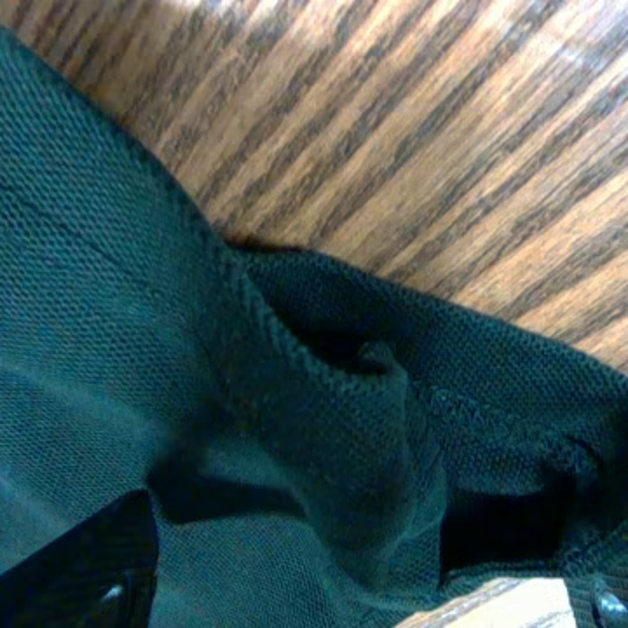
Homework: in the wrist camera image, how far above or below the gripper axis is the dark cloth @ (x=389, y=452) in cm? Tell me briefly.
Roughly 2.6 centimeters up.

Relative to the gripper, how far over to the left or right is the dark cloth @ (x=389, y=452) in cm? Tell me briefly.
Approximately 0.3 centimeters right.

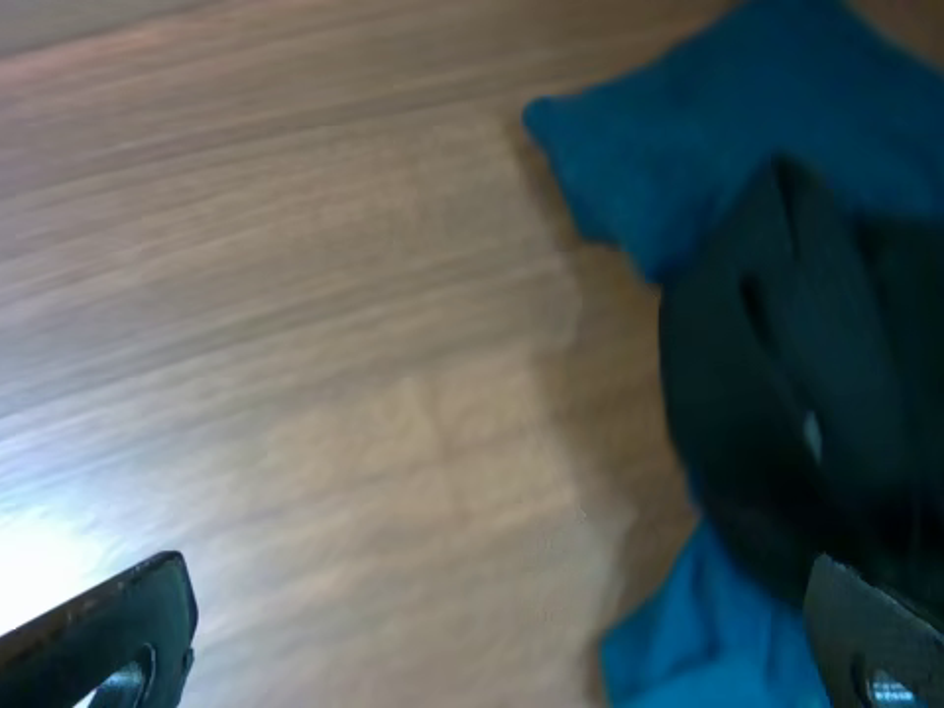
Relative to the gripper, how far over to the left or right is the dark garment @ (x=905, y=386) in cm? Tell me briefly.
Approximately 18.1 centimeters right.

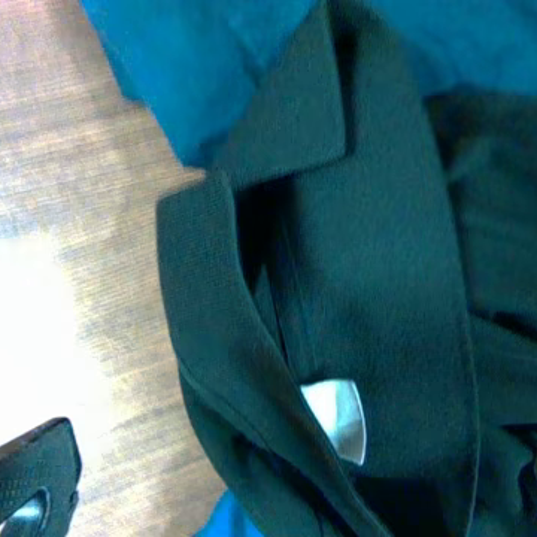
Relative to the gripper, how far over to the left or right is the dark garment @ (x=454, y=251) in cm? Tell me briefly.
Approximately 4.4 centimeters right.

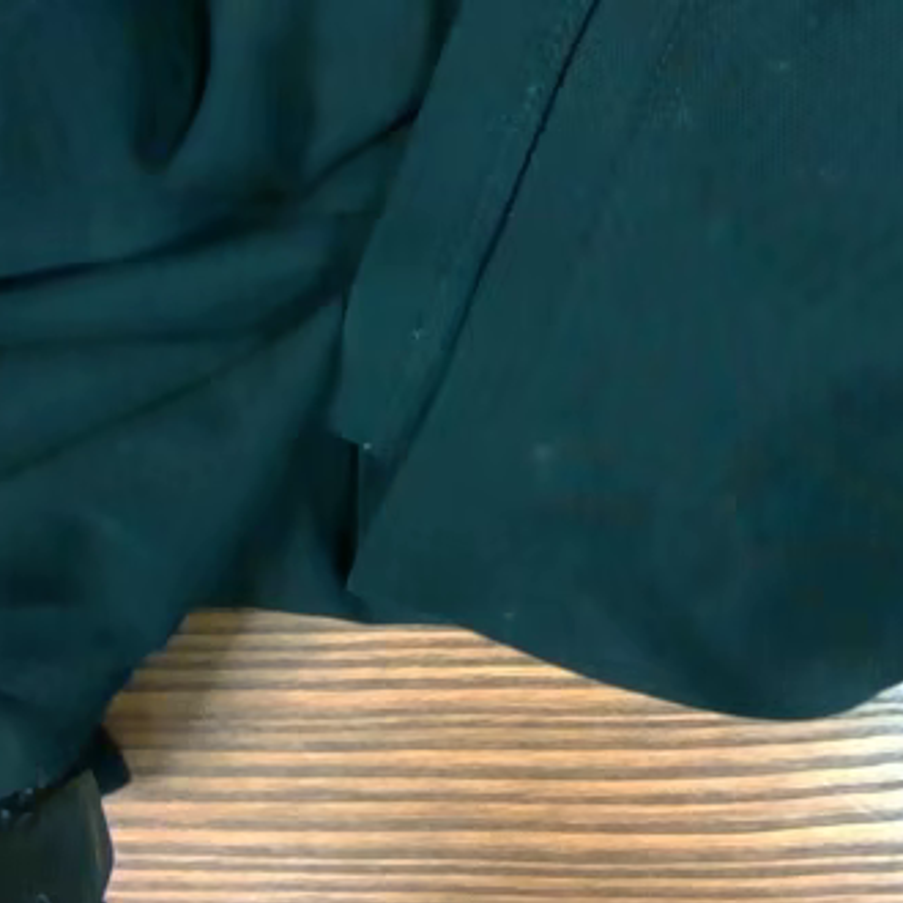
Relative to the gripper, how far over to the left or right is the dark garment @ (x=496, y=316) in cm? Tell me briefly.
Approximately 1.1 centimeters left.

